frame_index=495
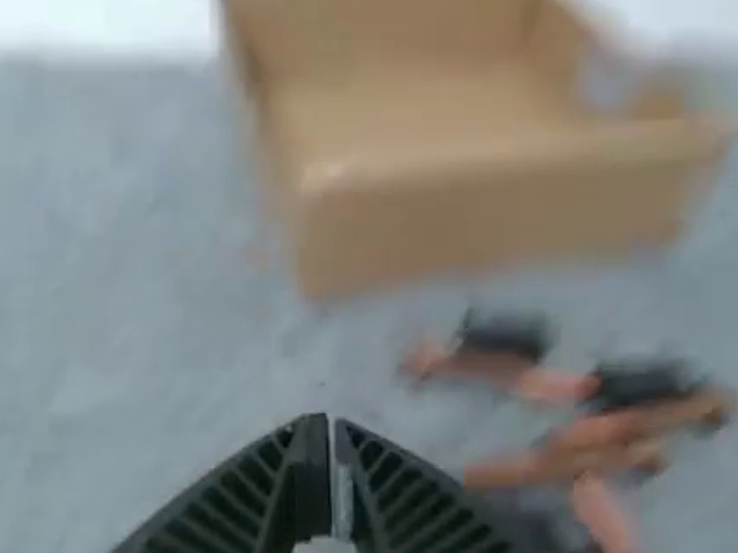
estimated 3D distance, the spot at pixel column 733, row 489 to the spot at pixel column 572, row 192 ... 12 cm
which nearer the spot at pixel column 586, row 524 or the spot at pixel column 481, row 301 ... the spot at pixel column 586, row 524
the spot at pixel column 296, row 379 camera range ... 24 cm
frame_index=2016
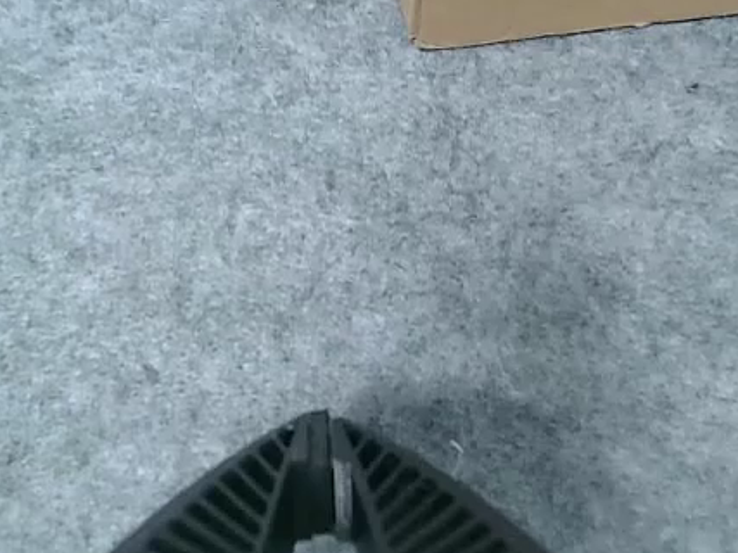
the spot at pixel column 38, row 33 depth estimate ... 15 cm
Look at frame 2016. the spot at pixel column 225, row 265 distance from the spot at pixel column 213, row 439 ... 3 cm
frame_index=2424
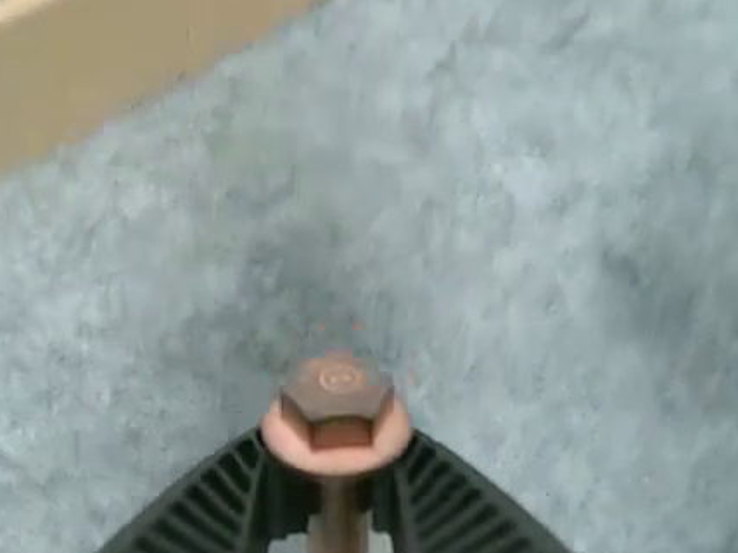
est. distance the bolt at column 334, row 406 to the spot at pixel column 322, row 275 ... 12 cm
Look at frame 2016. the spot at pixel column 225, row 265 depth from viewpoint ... 14 cm
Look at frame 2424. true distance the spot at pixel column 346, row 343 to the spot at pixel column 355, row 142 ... 6 cm
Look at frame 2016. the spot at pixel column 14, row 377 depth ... 13 cm
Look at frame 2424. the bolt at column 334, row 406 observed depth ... 11 cm
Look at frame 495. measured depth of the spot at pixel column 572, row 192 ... 30 cm
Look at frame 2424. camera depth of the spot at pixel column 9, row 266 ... 21 cm
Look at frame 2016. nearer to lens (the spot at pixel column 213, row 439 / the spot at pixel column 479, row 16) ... the spot at pixel column 213, row 439
